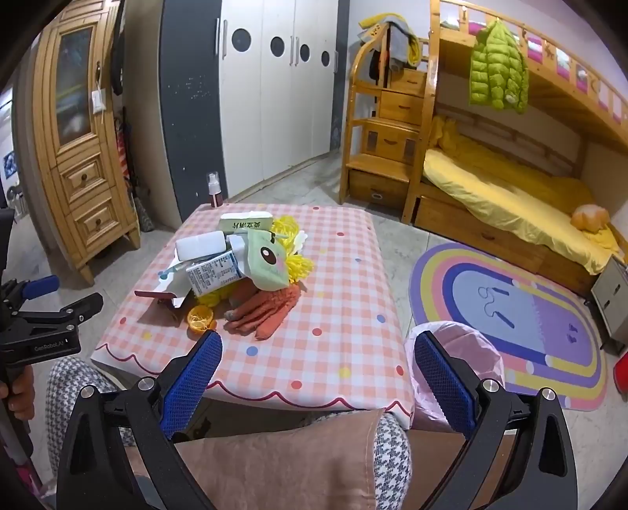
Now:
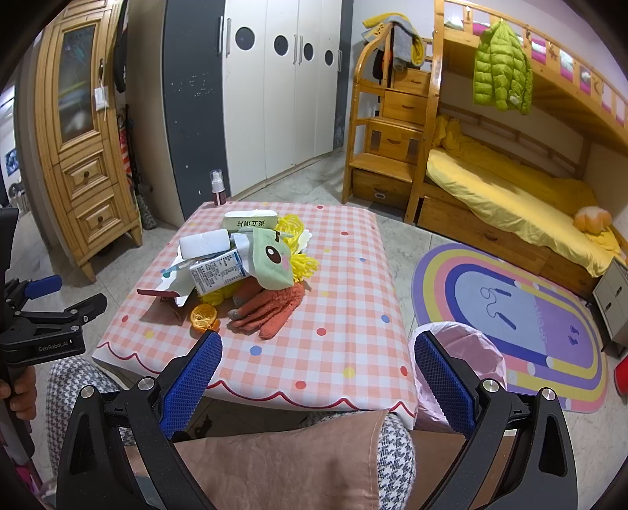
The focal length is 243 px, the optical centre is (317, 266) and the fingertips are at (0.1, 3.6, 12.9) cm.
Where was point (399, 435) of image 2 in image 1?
[394, 434]
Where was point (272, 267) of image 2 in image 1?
[267, 268]
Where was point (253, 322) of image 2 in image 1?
[249, 323]
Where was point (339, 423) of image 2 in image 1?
[335, 423]
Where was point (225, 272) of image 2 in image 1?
[220, 273]
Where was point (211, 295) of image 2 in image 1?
[207, 296]
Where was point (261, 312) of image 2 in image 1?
[257, 313]
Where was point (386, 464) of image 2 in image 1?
[381, 463]
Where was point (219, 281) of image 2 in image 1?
[215, 282]
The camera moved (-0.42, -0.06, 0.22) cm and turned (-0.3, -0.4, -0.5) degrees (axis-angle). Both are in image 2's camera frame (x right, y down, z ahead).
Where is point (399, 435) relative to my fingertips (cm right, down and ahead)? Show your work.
In image 1: (394, 434)
Lens distortion: too large to triangulate
Estimated depth ≈ 17.4 cm
Right of the camera ≈ 7.6 cm
Down from the camera ≈ 15.6 cm
From the fingertips = (right, down, depth) − fingertips = (7.6, 15.6, 17.4) − (0.1, 3.6, 12.9) = (7.5, 12.0, 4.5) cm
Between the fingers? no
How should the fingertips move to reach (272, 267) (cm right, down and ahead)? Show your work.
In image 1: (267, 268)
Lens distortion: small
With the camera's turn undone = (267, 268) rotated by (0.3, 0.4, 0.5) degrees = (269, 266)
Disparity in x = 269 − 272 = -3 px, too small to triangulate
Estimated depth ≈ 28.4 cm
Right of the camera = (x − centre x) × depth / focal length = (272 − 317) × 28.4 / 243 = -5.3 cm
Down from the camera = (y − centre y) × depth / focal length = (267 − 266) × 28.4 / 243 = 0.1 cm
From the fingertips = (right, down, depth) − fingertips = (-5.3, 0.1, 28.4) − (0.1, 3.6, 12.9) = (-5.4, -3.5, 15.5) cm
Between the fingers? no
